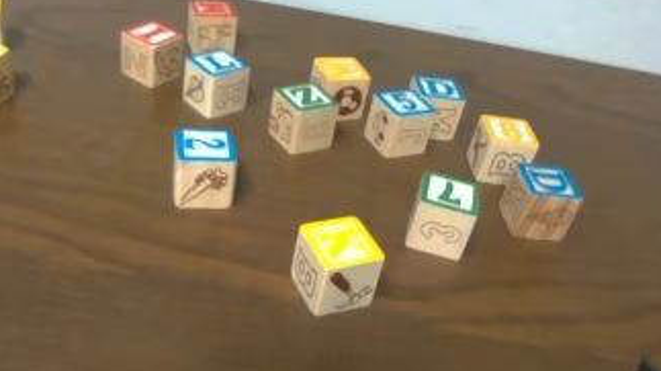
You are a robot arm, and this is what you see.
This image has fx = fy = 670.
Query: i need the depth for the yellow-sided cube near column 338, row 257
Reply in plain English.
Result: The depth at the yellow-sided cube near column 338, row 257 is 29.1 cm.
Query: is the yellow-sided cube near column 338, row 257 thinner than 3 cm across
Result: No.
